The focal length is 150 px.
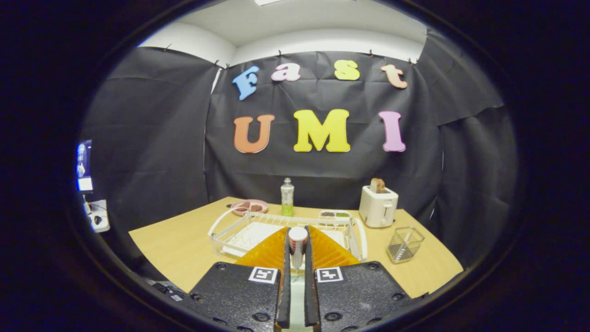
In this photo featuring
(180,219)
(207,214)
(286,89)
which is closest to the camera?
(180,219)

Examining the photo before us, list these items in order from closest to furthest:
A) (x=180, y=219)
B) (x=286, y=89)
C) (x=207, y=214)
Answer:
1. (x=180, y=219)
2. (x=207, y=214)
3. (x=286, y=89)

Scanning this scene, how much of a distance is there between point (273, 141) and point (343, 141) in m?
0.44

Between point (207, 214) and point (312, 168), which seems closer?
point (207, 214)

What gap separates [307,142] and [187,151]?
0.85m

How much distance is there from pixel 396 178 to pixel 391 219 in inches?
16.14

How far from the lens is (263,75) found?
0.92 meters

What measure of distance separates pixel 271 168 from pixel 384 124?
2.607 feet

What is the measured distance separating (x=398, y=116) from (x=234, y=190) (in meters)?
1.29

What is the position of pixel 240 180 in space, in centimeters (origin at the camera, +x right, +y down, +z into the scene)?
(-40.5, 8.8, 96.3)

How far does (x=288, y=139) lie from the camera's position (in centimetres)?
90.8

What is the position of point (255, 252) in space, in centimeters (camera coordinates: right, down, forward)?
(-3.0, 6.6, 8.4)

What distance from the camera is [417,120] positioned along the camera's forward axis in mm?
736

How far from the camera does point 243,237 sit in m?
0.44

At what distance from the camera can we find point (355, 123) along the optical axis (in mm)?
830

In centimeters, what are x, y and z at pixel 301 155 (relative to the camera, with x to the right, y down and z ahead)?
(1.1, -10.1, 89.8)

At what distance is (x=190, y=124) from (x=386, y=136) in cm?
136.1

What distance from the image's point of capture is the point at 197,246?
319 millimetres

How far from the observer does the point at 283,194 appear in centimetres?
67.8

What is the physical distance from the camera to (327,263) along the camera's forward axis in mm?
75

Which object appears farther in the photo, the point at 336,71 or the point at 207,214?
the point at 336,71

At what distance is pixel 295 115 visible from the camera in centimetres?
89.3
